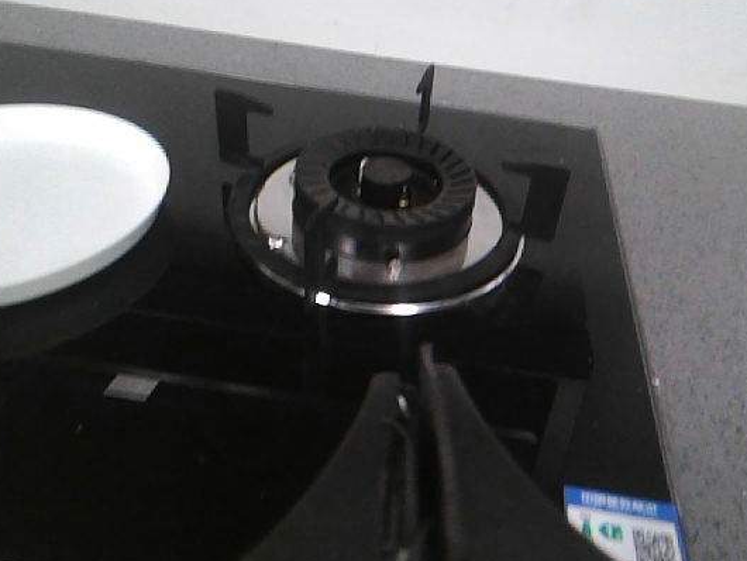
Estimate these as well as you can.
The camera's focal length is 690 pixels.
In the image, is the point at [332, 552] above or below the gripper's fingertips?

Below.

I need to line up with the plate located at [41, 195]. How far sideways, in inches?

8.7 in to the left.

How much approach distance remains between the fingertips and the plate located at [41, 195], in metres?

Approx. 0.298 m.

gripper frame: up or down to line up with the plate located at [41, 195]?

Down.

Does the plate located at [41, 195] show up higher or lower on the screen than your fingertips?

Higher.

